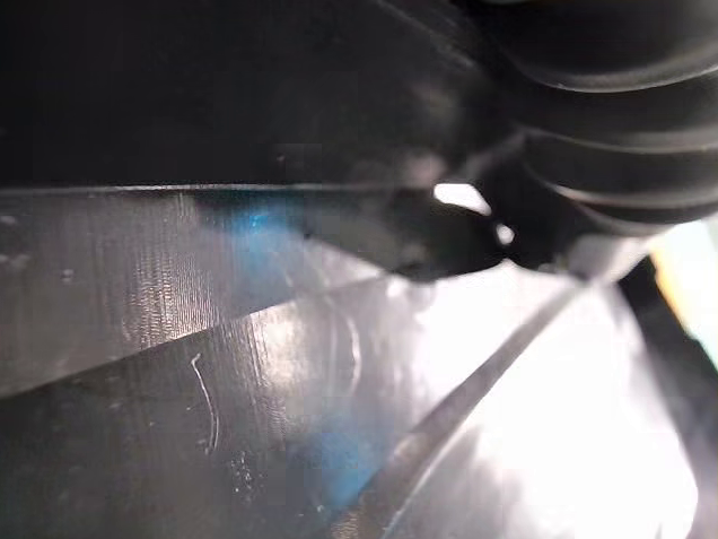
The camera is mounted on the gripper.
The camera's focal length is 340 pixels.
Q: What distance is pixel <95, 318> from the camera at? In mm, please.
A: 53 mm.
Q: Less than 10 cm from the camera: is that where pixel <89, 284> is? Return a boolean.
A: True
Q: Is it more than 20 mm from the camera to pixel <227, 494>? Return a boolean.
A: True
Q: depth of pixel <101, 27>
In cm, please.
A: 5.1 cm.
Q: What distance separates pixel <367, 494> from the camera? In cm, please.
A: 7.9 cm.
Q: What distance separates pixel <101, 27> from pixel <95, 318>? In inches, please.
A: 1.7 in.
